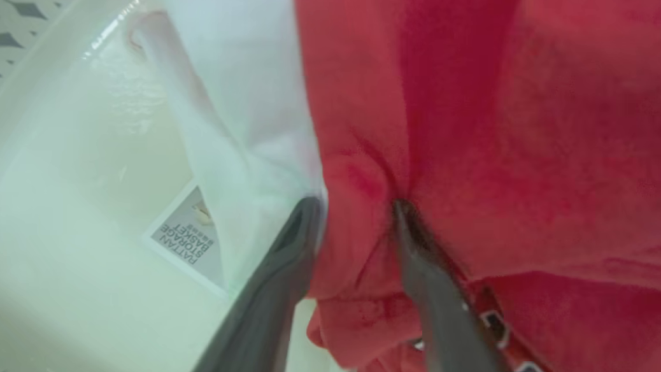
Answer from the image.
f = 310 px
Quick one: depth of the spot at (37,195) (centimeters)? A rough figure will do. 12 centimetres
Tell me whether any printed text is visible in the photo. Yes, there is printed text.
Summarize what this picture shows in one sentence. A gripper's two dark fingers are at a fold of red and white fabric over a pale, smooth surface that has a small printed label.
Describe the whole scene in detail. Two dark gripper fingers reach in from the bottom of the view toward a bunched piece of red and white fabric. Behind the fabric is a smooth, pale surface with a small label reading "RATTAN STORAGE BASKET", and a patterned edge shows in the upper left corner. More red fabric with some dark and white markings lies near the bottom.
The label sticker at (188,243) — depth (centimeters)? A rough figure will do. 13 centimetres
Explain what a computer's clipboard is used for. It temporarily holds copied or cut data so that it can be pasted somewhere else.
